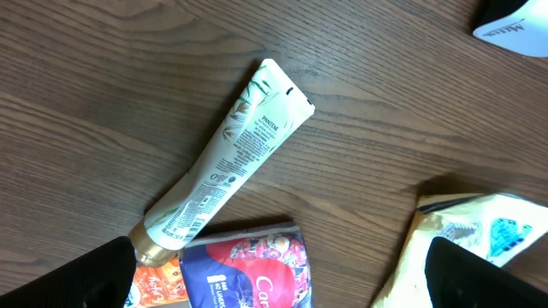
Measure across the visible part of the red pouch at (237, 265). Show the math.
Actual size ≈ 11.8 cm
Opposite edges: (180, 265), (308, 265)
Size in pixels = 308 - 180 = 128 px
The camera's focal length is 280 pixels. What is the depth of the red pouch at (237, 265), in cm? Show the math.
Distance from the camera = focal length · actual size / size in pixels = 280 · 11.8 / 128 = 25.8 cm
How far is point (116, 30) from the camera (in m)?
0.236
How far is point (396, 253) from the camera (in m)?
0.340
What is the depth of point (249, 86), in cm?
22.7
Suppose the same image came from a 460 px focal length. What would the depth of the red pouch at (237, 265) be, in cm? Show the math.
Distance from the camera = focal length · actual size / size in pixels = 460 · 11.8 / 128 = 42.4 cm
